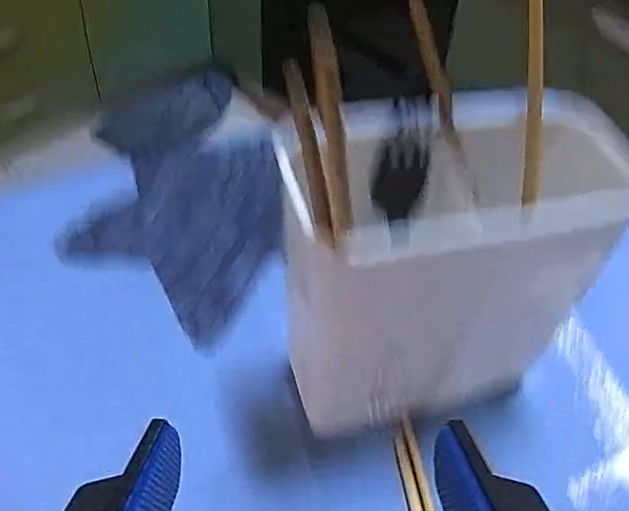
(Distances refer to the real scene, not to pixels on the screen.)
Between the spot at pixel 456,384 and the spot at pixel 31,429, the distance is 24.2 centimetres.
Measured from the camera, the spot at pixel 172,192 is 41.0 centimetres away.
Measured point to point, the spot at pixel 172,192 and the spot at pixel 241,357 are 15.2 centimetres apart.
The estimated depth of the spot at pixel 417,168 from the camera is 23.1 centimetres.
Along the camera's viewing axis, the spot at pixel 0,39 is 121.7 centimetres out.
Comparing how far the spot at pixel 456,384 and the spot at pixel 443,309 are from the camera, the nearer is the spot at pixel 443,309.
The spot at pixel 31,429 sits 28.3 centimetres from the camera.
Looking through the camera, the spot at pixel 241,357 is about 32.2 centimetres away.
